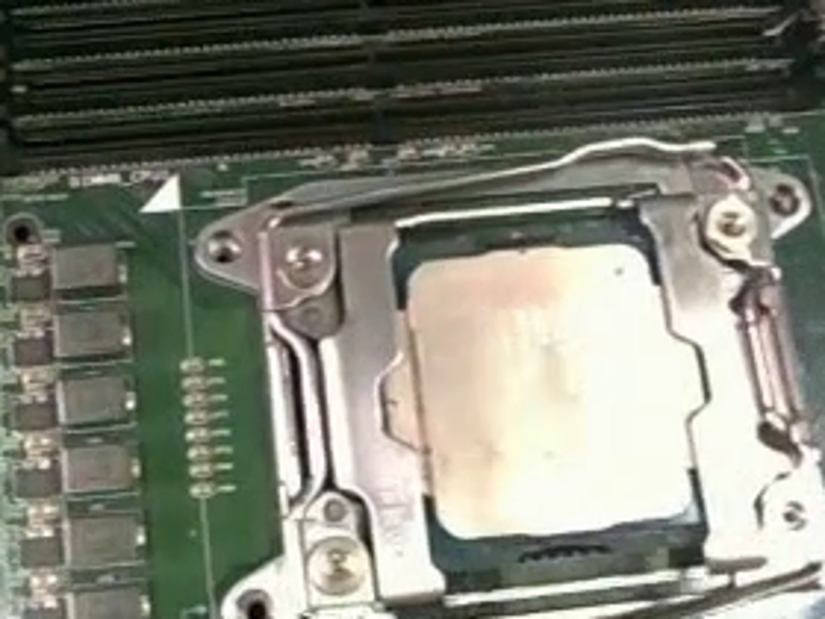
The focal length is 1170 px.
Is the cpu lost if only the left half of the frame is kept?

yes

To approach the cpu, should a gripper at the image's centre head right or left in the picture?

right

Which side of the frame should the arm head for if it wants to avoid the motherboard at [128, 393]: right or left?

right

